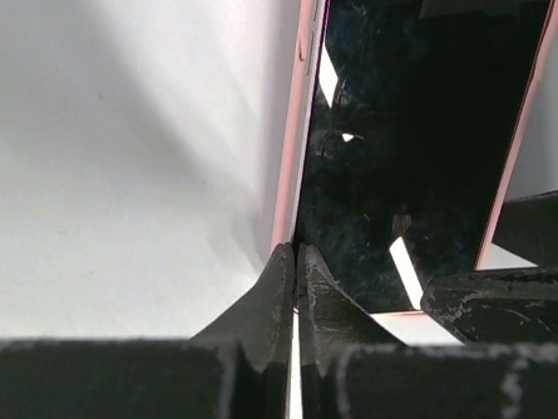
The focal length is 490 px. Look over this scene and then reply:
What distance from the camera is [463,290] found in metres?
0.13

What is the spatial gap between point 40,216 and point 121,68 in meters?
0.05

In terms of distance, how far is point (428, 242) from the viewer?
154 mm

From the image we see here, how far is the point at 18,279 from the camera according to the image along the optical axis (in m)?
0.16

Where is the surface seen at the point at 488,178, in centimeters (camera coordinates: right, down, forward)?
(6.6, -1.0, 15.0)

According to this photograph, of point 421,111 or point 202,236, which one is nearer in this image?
point 421,111

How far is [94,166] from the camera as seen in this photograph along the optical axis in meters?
0.15

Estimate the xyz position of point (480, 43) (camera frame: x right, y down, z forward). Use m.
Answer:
(0.056, -0.047, 0.132)

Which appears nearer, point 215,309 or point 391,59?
point 391,59

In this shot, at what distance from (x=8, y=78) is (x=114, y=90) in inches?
1.09

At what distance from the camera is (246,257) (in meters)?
0.17

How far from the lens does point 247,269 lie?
0.17m

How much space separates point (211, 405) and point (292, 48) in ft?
0.40

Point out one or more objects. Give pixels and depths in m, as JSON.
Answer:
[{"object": "phone case", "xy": [297, 83], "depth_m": 0.142}]

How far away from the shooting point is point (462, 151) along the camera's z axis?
144mm

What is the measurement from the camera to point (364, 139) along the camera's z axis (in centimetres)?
13.9

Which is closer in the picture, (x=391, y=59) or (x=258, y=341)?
(x=258, y=341)

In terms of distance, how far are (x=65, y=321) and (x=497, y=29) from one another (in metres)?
0.16
